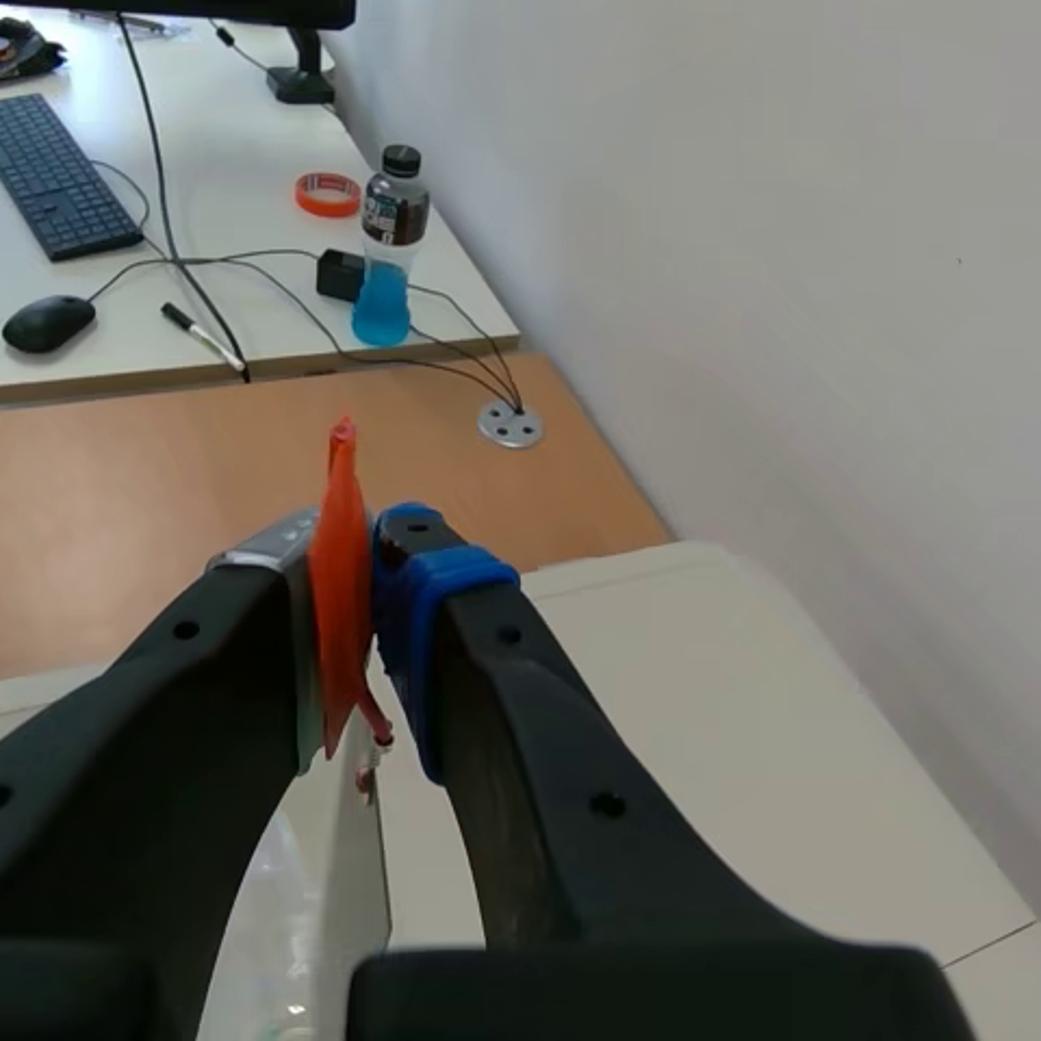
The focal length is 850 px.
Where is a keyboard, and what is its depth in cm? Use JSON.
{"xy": [74, 215], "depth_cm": 102.9}
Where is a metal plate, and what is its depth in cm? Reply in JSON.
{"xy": [512, 428], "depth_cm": 93.9}
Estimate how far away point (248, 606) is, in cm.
9.5
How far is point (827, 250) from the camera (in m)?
0.640
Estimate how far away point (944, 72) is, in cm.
53.4
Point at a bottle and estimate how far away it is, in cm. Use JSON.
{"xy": [395, 196], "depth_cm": 84.8}
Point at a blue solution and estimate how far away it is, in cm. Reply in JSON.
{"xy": [382, 304], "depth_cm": 96.7}
